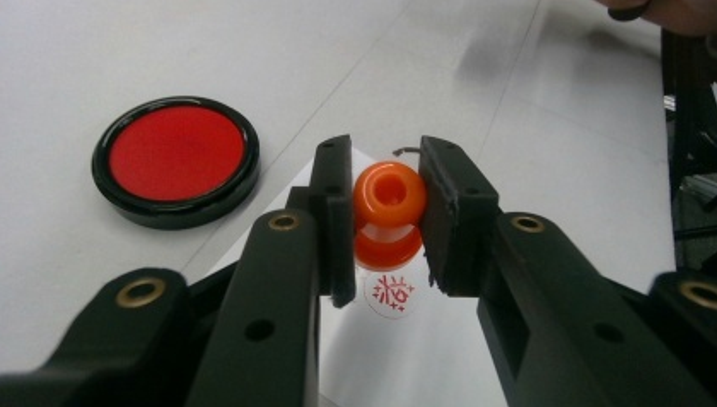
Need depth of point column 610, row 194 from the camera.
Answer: Roughly 204mm.
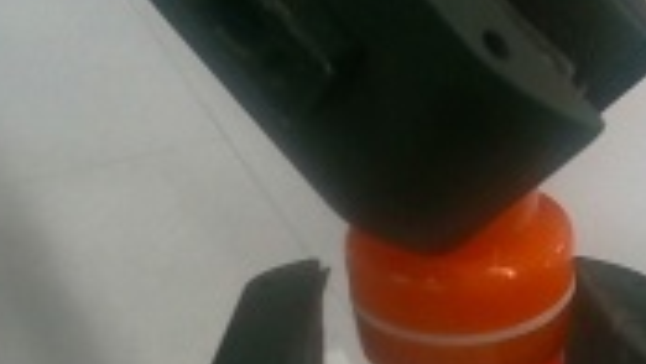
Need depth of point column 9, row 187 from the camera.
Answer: Roughly 251mm.
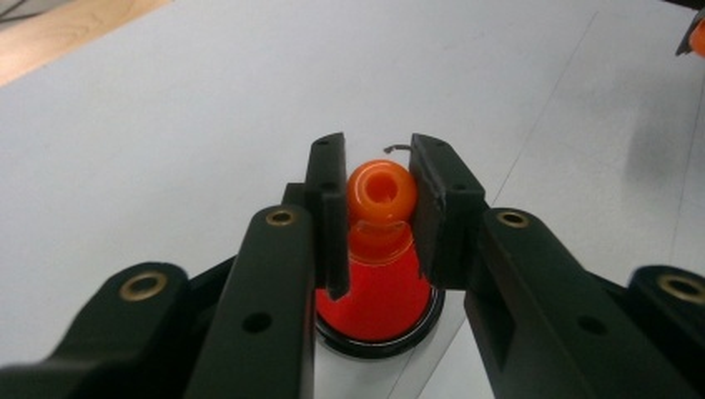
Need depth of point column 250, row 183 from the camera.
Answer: Roughly 200mm.
